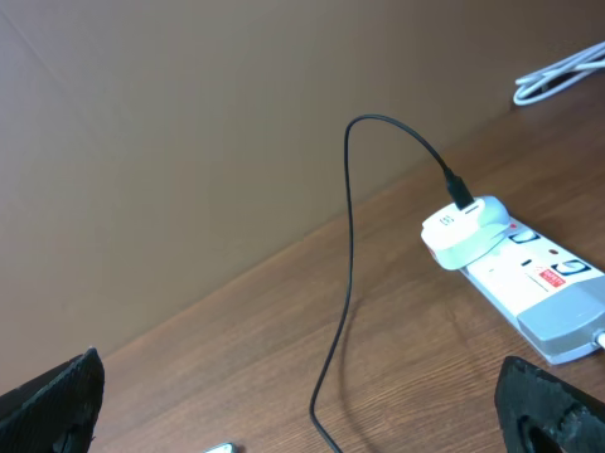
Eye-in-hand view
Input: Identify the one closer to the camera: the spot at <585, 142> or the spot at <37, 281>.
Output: the spot at <585, 142>
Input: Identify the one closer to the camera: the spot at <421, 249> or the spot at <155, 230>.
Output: the spot at <421, 249>
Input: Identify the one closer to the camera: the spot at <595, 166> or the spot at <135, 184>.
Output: the spot at <595, 166>
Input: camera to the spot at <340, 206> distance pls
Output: around 24.8 inches
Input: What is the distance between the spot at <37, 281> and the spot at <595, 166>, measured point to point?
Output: around 30.0 inches
